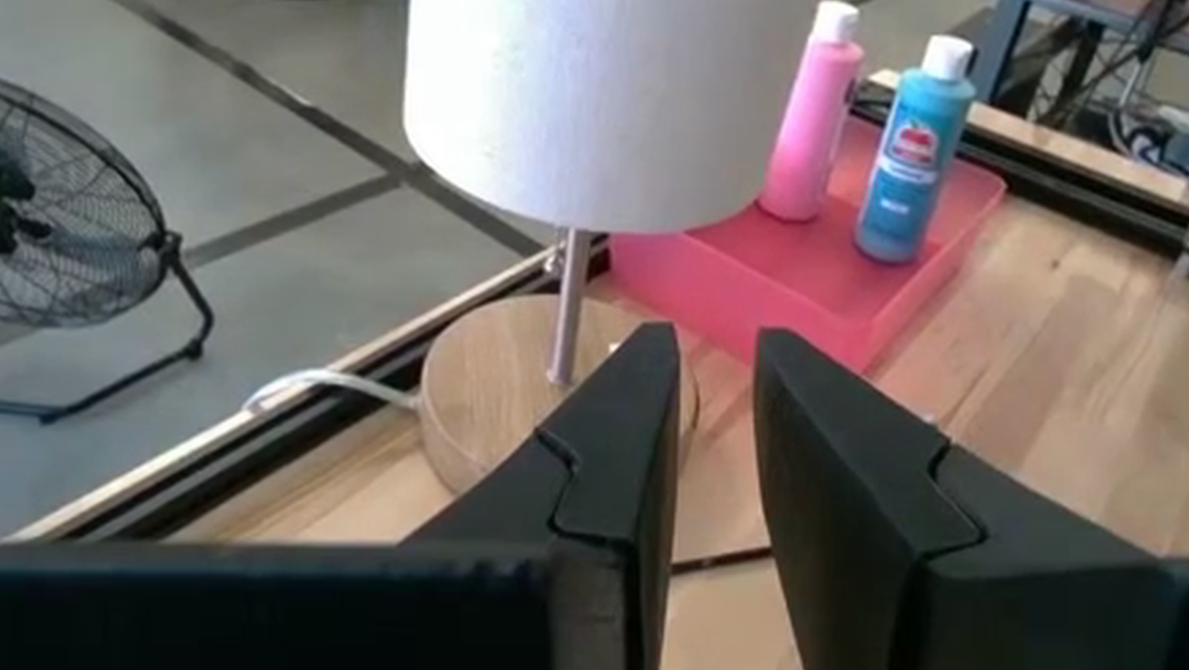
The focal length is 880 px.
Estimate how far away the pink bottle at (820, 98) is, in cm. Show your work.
Actual size: about 16.8 cm
Opposite edges: (784, 219), (850, 3)
Size in pixels = sqrt((850 - 784)^2 + (219 - 3)^2) = 226 px
Distance from the camera = focal length * actual size / size in pixels = 880 * 16.8 / 226 = 65.4 cm
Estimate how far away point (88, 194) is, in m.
1.468
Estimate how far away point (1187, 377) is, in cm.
58.3
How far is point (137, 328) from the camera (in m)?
1.796
